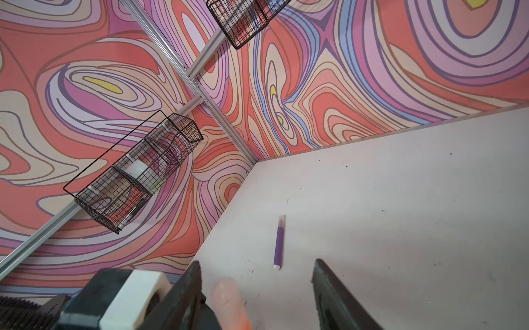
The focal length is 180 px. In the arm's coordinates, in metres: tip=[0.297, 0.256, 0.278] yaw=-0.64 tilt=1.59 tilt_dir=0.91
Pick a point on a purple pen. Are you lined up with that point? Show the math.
Purple pen: pixel (278, 242)
Where the gripper would land if lowered vertically: below the picture
Offset right in the picture ≈ -0.102 m
Offset up in the picture ≈ 0.262 m
Picture right, in the arm's axes = (cos(yaw), sin(yaw)) = (cos(-0.64), sin(-0.64)) = (0.802, -0.597)
Picture up, in the arm's axes = (-sin(yaw), cos(yaw)) = (0.597, 0.802)
Move = offset right · picture right + offset up · picture up = -0.102 · (0.802, -0.597) + 0.262 · (0.597, 0.802) = (0.075, 0.271) m
Goal = tip + move = (0.297, 0.256) + (0.075, 0.271) = (0.372, 0.527) m
Length of the move = √(0.075² + 0.271²) = 0.281 m
Lined up (within 0.02 m)? 0.281 ≥ 0.02, so no
